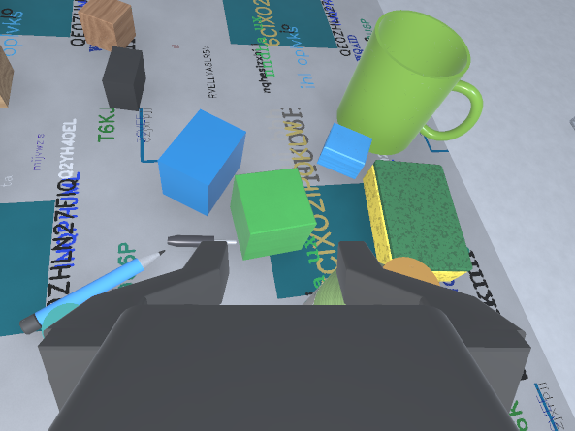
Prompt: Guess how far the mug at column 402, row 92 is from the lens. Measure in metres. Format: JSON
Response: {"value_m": 0.317}

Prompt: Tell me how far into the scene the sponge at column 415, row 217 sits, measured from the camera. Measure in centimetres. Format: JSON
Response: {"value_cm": 31.8}

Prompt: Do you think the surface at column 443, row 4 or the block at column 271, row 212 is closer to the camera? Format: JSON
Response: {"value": "block at column 271, row 212"}

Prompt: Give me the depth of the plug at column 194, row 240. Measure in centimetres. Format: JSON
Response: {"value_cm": 29.0}

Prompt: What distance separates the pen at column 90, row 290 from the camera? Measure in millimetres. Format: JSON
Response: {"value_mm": 255}

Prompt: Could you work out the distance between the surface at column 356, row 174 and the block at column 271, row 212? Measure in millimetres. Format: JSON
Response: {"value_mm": 123}

